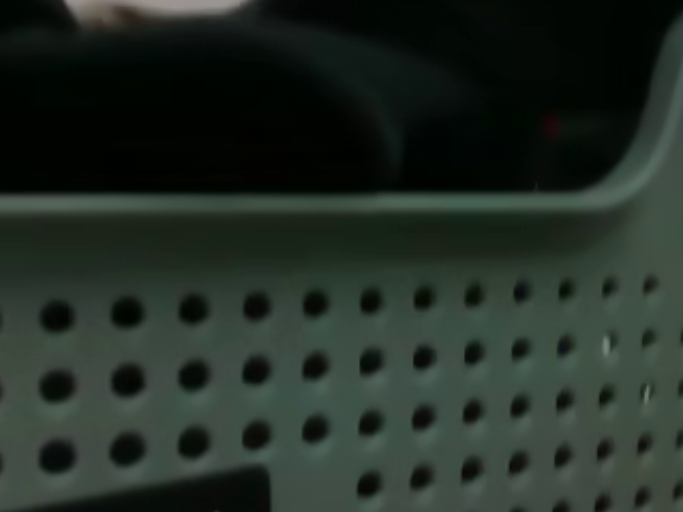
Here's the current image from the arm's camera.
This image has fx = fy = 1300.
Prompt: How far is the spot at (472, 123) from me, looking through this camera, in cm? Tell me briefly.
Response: The estimated depth of the spot at (472, 123) from the camera is 22.7 cm.

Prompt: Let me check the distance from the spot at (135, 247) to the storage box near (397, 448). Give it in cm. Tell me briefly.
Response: The spot at (135, 247) and the storage box near (397, 448) sit about 5.7 cm from each other.

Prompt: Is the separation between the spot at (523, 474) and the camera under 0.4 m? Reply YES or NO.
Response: YES

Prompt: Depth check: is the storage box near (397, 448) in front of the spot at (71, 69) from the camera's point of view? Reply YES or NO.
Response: NO

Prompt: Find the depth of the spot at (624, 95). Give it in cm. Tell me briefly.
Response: The distance between the lens and the spot at (624, 95) is 24.4 cm.

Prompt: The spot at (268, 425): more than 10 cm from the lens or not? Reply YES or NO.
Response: YES

